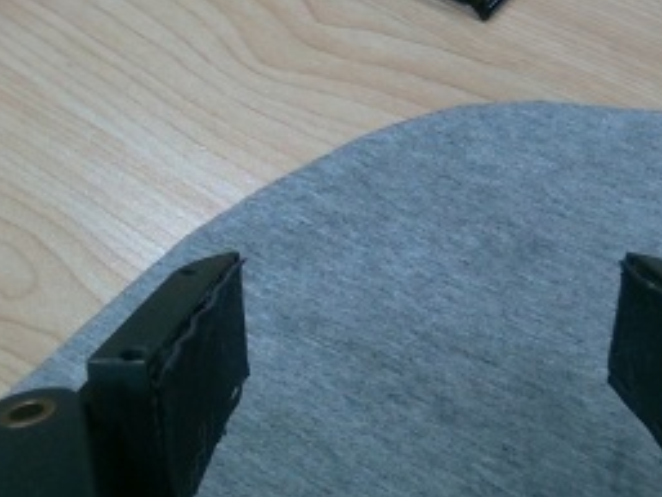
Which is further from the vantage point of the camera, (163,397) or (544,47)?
(544,47)

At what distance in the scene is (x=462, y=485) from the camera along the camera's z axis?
11.2 cm

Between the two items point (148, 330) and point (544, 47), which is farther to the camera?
point (544, 47)

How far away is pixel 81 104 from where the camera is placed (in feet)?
0.586

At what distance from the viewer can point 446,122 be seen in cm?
15.2

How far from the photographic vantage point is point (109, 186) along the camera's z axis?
0.163 meters

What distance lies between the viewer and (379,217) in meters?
0.143

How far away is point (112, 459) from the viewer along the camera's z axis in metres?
0.067

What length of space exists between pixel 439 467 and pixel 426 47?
12.6cm

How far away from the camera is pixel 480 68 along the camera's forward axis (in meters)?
0.170

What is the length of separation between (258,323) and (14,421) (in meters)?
0.072

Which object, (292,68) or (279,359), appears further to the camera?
(292,68)

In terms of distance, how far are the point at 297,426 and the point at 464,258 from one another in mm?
56

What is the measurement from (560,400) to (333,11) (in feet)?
0.464

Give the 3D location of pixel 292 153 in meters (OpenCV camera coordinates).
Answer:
(-0.011, -0.027, 0.162)

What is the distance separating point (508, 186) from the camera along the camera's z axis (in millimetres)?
142

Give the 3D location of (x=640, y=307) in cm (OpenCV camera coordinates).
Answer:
(4.8, 0.9, 8.3)

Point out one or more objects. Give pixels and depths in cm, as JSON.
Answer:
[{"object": "flat grey beanie", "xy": [506, 330], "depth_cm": 12.6}, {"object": "rack", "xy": [480, 6], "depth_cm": 17.9}]
